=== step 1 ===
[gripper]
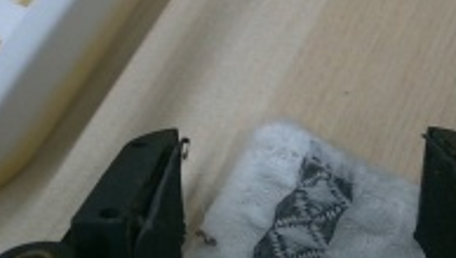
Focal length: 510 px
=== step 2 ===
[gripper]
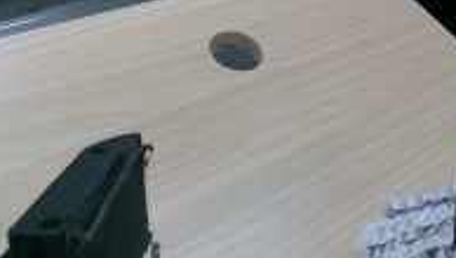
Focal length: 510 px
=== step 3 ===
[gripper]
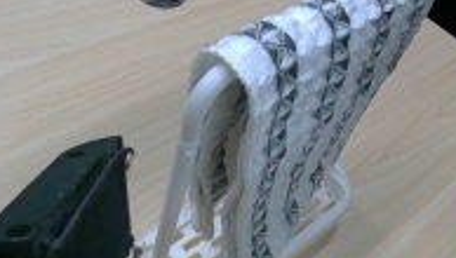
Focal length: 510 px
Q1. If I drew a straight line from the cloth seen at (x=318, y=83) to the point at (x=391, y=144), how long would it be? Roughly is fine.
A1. 26cm

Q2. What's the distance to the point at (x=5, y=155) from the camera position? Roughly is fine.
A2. 35cm

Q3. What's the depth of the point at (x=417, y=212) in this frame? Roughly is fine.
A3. 38cm

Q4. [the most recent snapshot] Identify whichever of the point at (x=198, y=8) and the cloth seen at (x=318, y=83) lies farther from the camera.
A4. The point at (x=198, y=8)

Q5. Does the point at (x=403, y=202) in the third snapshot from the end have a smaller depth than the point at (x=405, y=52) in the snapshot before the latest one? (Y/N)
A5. Y

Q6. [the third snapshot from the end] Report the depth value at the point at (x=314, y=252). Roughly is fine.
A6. 11cm

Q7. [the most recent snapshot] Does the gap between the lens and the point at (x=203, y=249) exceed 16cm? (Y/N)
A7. Y

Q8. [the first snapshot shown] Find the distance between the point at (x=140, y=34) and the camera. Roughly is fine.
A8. 13cm

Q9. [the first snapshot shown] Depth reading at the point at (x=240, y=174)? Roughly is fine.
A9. 12cm

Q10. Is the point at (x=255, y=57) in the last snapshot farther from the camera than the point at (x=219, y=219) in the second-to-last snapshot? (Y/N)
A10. N

